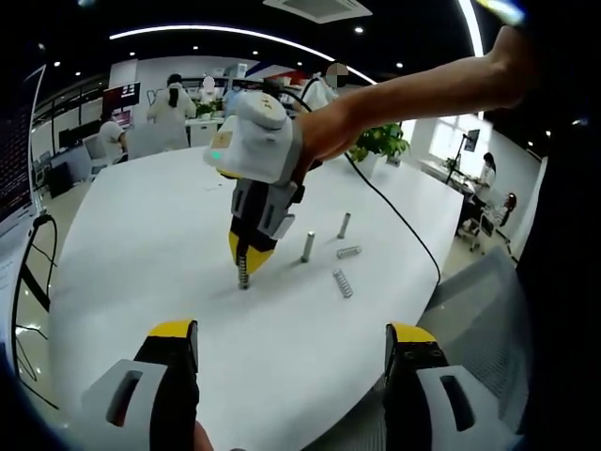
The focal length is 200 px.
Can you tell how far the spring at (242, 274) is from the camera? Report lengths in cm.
Roughly 26 centimetres.
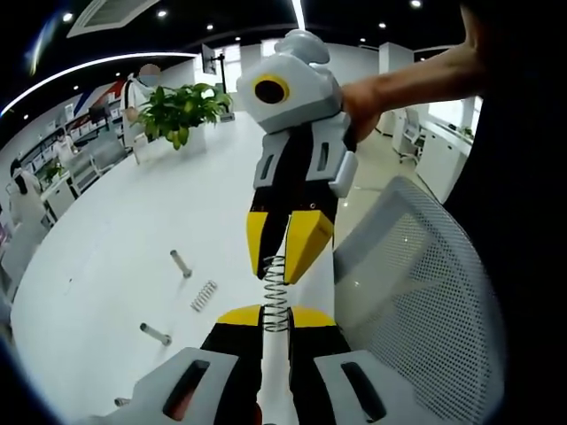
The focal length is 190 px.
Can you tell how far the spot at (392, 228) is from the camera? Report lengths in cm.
Roughly 22 centimetres.
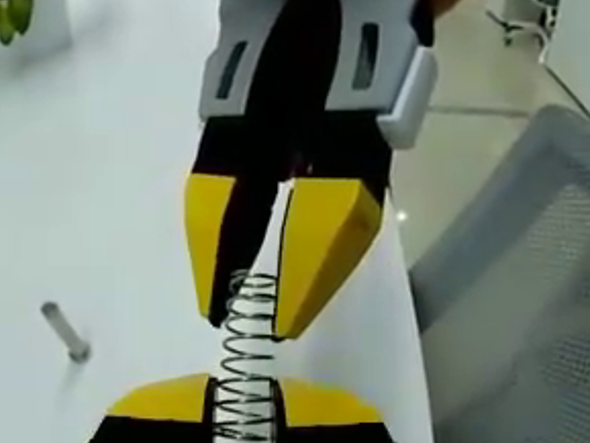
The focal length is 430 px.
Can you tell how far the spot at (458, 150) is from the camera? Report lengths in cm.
Roughly 179 centimetres.
